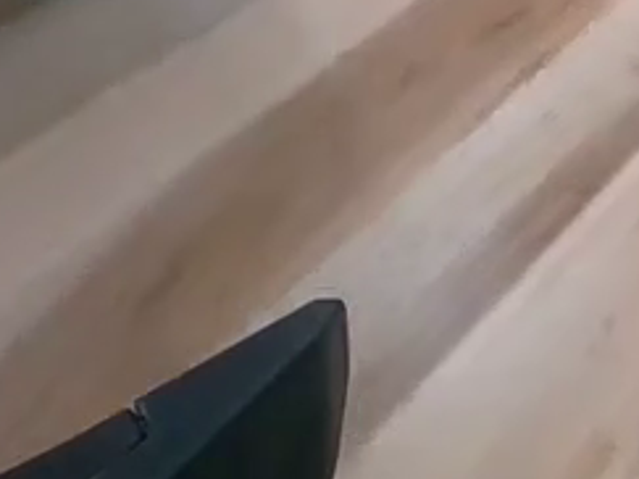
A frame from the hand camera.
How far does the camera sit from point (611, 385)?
Somewhere near 0.254 m.
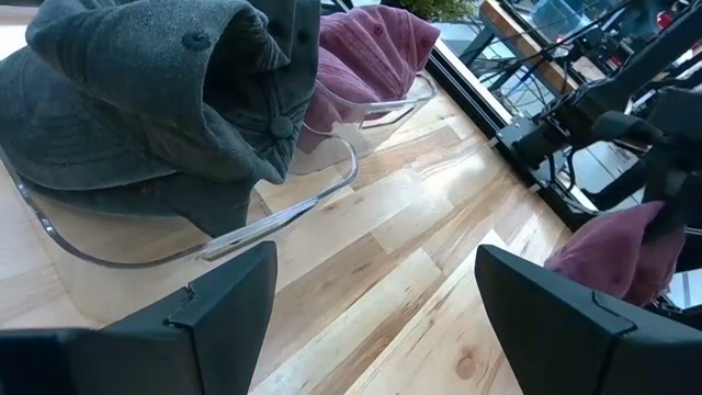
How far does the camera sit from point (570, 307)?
Somewhere near 0.068 m.
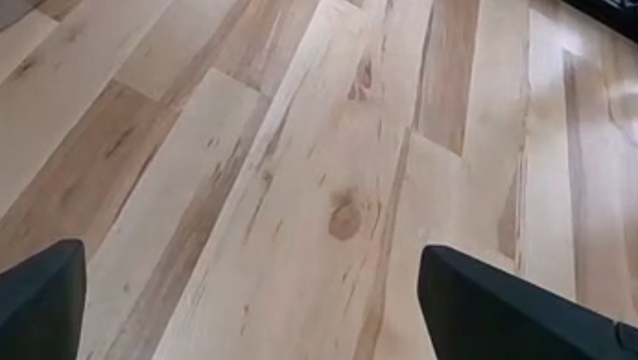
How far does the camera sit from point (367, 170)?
Somewhere near 0.380 m.
